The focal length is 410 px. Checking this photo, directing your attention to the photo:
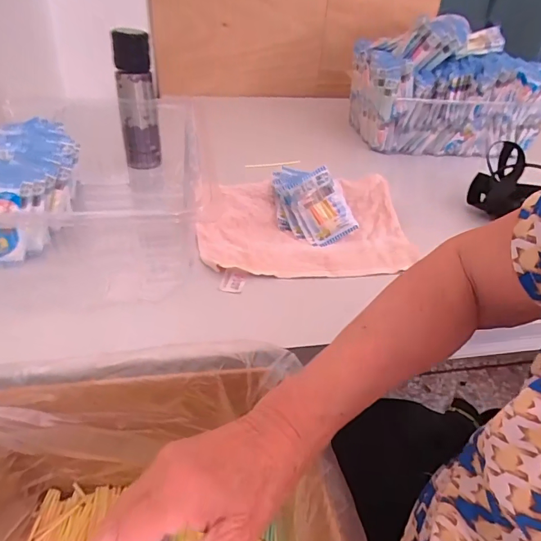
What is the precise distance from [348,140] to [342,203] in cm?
63.9

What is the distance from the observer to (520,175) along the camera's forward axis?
656 mm

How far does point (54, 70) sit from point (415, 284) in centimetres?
122.8

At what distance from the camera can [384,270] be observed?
0.547m

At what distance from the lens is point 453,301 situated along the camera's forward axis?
1.019ft

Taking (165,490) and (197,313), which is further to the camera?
(197,313)

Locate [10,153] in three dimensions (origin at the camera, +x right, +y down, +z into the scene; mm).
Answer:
(-374, -168, 587)

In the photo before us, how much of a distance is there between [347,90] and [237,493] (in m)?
1.612

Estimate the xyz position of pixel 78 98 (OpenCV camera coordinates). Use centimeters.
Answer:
(-56.6, -50.8, 120.2)

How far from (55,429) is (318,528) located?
0.228 m

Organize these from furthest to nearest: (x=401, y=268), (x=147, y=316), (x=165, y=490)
1. (x=401, y=268)
2. (x=147, y=316)
3. (x=165, y=490)

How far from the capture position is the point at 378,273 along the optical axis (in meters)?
0.545

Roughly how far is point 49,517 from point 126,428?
0.452ft

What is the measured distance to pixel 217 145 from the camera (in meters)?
1.429

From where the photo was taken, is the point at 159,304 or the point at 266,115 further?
the point at 266,115

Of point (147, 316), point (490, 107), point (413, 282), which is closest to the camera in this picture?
point (413, 282)

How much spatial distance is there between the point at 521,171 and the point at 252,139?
36.26 inches

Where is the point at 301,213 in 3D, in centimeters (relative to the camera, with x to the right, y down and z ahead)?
(4.6, -8.4, 59.8)

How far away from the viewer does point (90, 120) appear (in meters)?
1.237

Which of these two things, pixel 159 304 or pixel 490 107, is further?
pixel 490 107

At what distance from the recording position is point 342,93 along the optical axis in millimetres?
1622

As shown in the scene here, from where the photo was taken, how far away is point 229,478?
0.751 ft

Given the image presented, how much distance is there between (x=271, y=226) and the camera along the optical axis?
0.616 m
